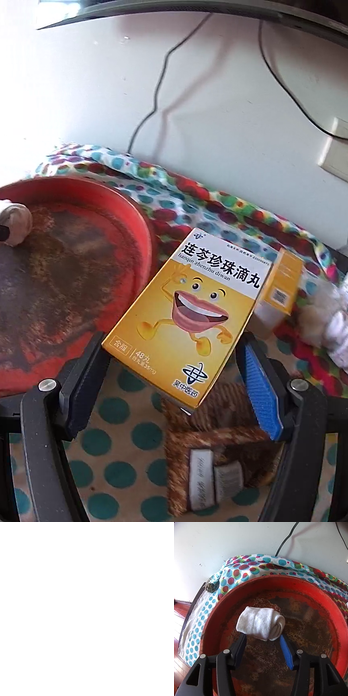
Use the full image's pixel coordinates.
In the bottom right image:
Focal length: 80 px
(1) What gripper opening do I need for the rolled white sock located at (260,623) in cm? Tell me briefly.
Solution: That'd be about 4.8 cm.
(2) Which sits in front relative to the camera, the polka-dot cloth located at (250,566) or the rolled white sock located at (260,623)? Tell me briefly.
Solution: That's the rolled white sock.
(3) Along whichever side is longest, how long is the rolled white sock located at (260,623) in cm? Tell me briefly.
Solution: Roughly 6.9 cm at its longest.
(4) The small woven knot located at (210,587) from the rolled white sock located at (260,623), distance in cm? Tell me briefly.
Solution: Roughly 40.3 cm in a straight line.
